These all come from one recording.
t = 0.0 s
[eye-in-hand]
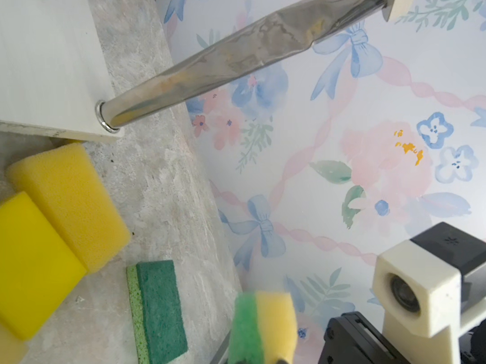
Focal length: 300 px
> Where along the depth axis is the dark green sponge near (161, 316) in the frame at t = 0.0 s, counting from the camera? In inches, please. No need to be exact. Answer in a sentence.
Relative to the camera, the dark green sponge near (161, 316) in the frame at t = 0.0 s sits at a depth of 14 in.
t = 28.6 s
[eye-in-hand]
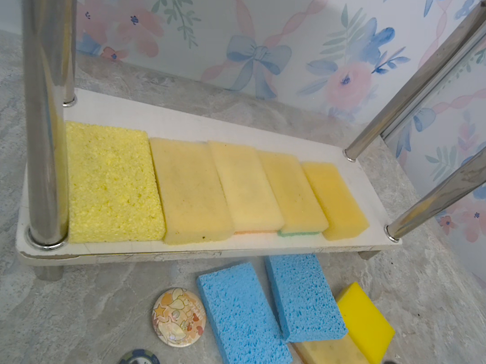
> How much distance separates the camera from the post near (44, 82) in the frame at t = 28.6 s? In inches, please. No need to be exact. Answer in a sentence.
The scene depth at the post near (44, 82) in the frame at t = 28.6 s is 6 in.
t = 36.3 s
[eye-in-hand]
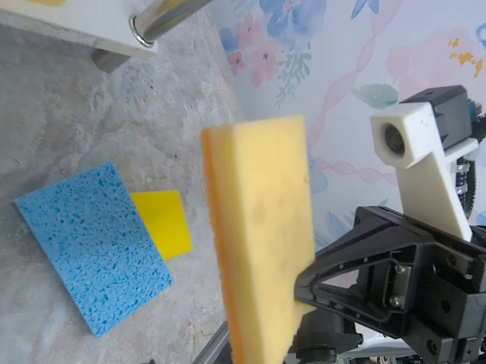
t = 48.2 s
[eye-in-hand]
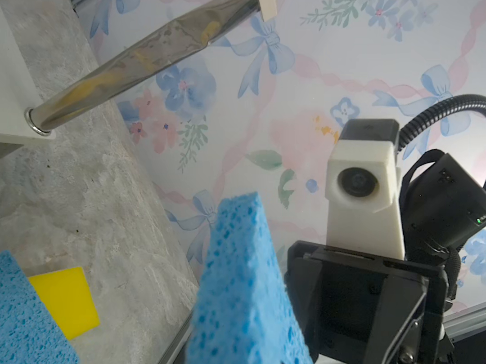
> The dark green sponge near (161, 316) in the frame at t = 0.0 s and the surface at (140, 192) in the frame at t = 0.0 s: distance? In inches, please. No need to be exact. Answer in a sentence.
Between the dark green sponge near (161, 316) in the frame at t = 0.0 s and the surface at (140, 192) in the frame at t = 0.0 s, the distance is 6 in.
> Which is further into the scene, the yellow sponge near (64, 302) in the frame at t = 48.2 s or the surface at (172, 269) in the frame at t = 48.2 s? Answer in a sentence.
Seen from the camera, of the yellow sponge near (64, 302) in the frame at t = 48.2 s and the surface at (172, 269) in the frame at t = 48.2 s the further one is the surface at (172, 269) in the frame at t = 48.2 s.
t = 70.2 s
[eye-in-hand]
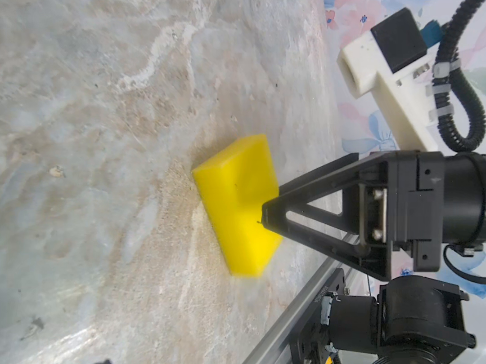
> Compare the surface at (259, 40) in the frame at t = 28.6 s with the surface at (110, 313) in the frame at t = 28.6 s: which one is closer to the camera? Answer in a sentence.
Of the surface at (259, 40) in the frame at t = 28.6 s and the surface at (110, 313) in the frame at t = 28.6 s, the shallower in depth is the surface at (110, 313) in the frame at t = 28.6 s.
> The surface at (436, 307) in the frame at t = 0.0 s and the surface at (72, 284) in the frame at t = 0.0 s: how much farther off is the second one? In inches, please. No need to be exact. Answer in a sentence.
The front-to-back separation from the surface at (436, 307) in the frame at t = 0.0 s back to the surface at (72, 284) in the frame at t = 0.0 s is 6 in.
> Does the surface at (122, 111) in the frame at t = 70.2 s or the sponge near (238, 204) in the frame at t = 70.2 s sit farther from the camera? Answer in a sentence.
Given the surface at (122, 111) in the frame at t = 70.2 s and the sponge near (238, 204) in the frame at t = 70.2 s, the farther one from the lens is the sponge near (238, 204) in the frame at t = 70.2 s.
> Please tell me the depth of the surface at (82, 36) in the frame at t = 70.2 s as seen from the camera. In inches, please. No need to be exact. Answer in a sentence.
The distance between the lens and the surface at (82, 36) in the frame at t = 70.2 s is 6 in.
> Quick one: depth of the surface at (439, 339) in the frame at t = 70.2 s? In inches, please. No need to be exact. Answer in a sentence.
The surface at (439, 339) in the frame at t = 70.2 s has a depth from the camera of 11 in.
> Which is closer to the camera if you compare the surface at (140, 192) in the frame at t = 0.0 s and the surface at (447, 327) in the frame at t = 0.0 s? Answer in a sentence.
Of the surface at (140, 192) in the frame at t = 0.0 s and the surface at (447, 327) in the frame at t = 0.0 s, the shallower in depth is the surface at (447, 327) in the frame at t = 0.0 s.
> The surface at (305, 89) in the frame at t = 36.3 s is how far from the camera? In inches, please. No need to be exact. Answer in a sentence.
From where the picture was taken, the surface at (305, 89) in the frame at t = 36.3 s is about 26 in away.
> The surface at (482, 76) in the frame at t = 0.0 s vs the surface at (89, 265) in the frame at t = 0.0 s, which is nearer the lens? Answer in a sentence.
Weighing the surface at (482, 76) in the frame at t = 0.0 s against the surface at (89, 265) in the frame at t = 0.0 s for camera distance, the nearer is the surface at (89, 265) in the frame at t = 0.0 s.
